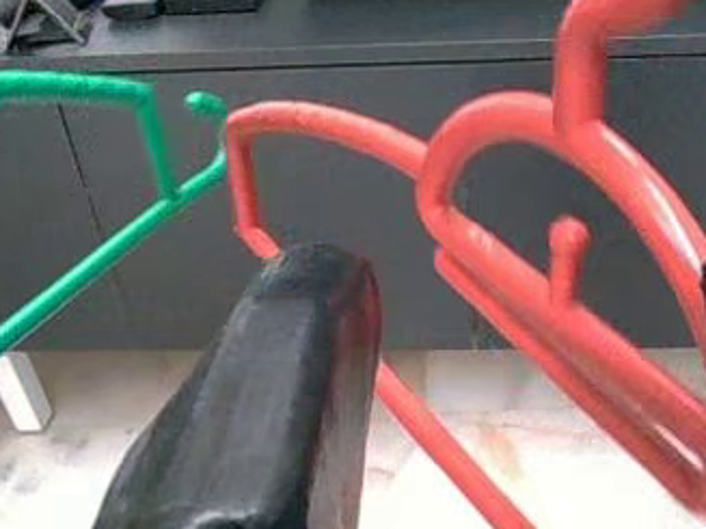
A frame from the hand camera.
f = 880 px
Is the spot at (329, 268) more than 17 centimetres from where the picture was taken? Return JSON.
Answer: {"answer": false}
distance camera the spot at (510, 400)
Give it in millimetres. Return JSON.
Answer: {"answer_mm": 1193}
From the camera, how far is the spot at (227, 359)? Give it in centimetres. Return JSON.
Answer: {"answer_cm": 6.9}
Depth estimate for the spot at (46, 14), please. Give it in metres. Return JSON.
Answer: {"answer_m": 0.859}
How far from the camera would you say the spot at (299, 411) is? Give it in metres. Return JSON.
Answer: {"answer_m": 0.063}
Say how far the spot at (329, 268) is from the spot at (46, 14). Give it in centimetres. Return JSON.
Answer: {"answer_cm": 85.9}
